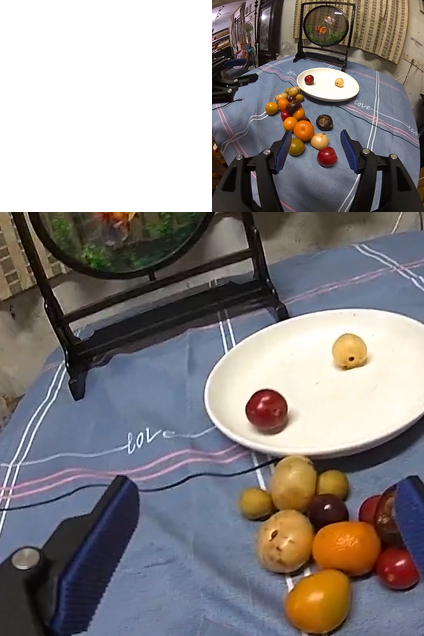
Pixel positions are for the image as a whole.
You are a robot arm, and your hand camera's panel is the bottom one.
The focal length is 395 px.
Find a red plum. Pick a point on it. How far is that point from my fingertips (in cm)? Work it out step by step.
Where the fingertips would meet: at (263, 476), depth ≈ 13.1 cm
Red plum: at (267, 408), depth ≈ 35.7 cm
Ahead = object depth - fingertip depth = 35.7 - 13.1 = 22.6 cm
Right of the fingertips ≈ 0.3 cm
Down from the fingertips ≈ -0.3 cm
Distance = √(ahead² + right² + down²) = √(22.6² + 0.3² + (-0.3)²) = 22.6 cm
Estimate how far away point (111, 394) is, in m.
0.517
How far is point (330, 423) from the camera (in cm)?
36.6
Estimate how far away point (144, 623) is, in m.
0.227
